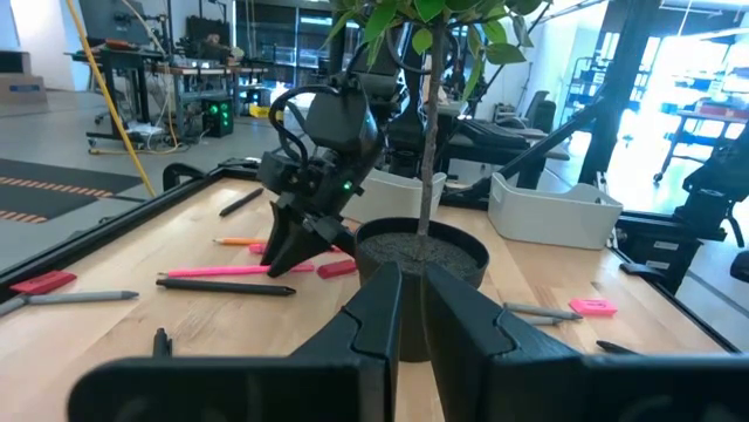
If the camera turned toward the pink pencil at [251, 270] and badly overshot, from which edge of the view would the pink pencil at [251, 270] leave, left or right?
[A] right
[B] left
[A]

If the gripper swept sideways toward the pink pencil at [251, 270], which of its sides, right or left, would the gripper reach last, as seen from the camera?
[A] right
[B] left
[B]

